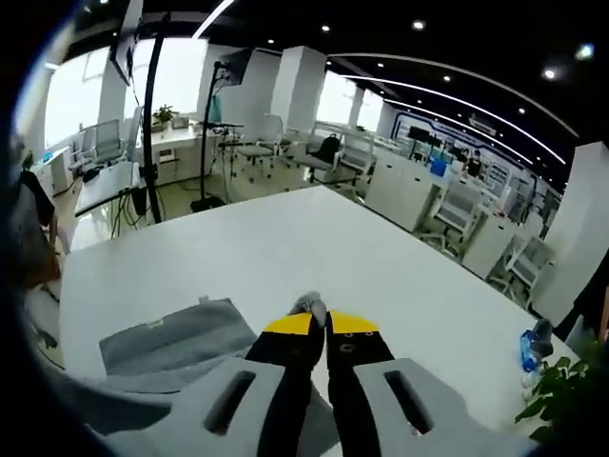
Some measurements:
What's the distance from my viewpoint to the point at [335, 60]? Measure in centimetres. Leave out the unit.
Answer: 391
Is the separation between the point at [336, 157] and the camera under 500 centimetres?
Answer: yes
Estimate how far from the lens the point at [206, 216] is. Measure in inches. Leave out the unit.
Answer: 23
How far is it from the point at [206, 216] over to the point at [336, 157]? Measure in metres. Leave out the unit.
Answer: 2.07
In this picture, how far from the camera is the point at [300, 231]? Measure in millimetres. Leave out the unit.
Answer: 642
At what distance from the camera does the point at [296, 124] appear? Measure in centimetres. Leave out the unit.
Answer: 397
